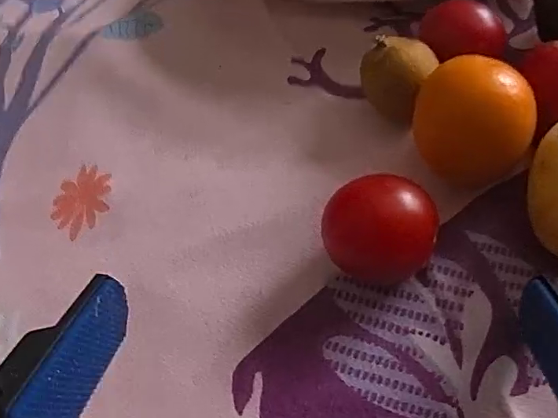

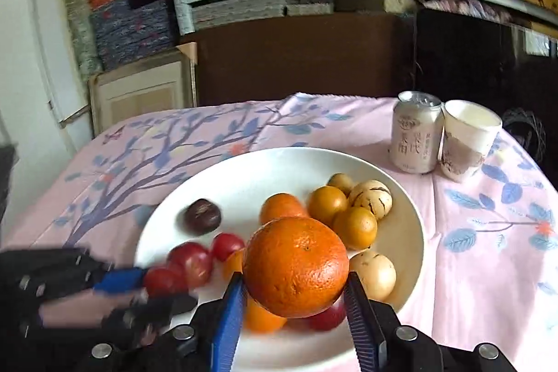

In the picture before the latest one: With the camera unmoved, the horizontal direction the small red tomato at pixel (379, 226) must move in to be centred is left.
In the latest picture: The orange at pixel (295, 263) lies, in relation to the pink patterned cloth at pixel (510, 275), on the left side of it in the image.
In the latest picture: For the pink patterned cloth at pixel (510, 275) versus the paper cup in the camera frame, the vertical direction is down.
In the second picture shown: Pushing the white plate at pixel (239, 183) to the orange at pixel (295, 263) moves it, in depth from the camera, closer
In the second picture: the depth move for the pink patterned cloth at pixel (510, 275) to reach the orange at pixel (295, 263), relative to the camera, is closer
